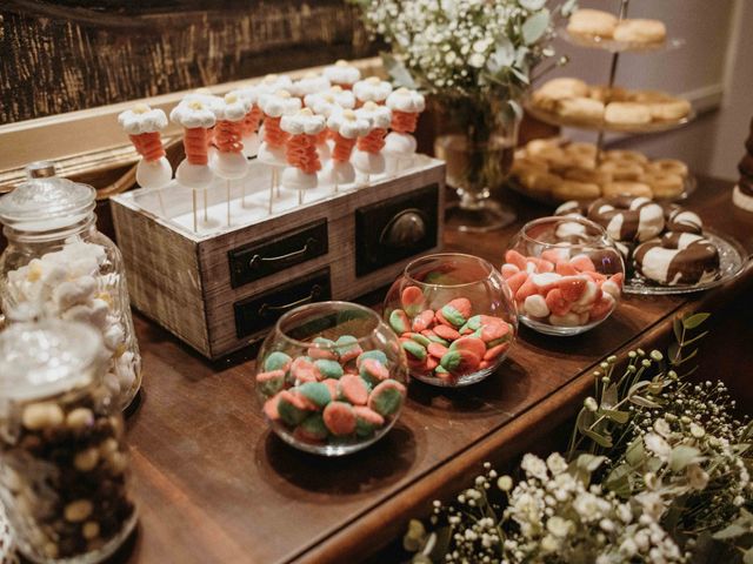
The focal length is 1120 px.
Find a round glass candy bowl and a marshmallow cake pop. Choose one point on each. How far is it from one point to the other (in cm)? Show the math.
Round glass candy bowl: at (331, 377), depth ≈ 89.7 cm
Marshmallow cake pop: at (301, 150), depth ≈ 102.0 cm
Offset in the image plane ≈ 19.9 cm
Depth offset = 102.0 - 89.7 = 12.3 cm
Distance = √(offset in the image plane² + depth offset²) = √(19.9² + 12.3²) = 23.4 cm
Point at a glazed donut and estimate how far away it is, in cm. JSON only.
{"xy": [678, 259], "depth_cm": 111.2}
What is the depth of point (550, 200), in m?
1.340
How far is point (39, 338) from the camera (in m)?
0.799
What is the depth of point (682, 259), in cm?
111.1
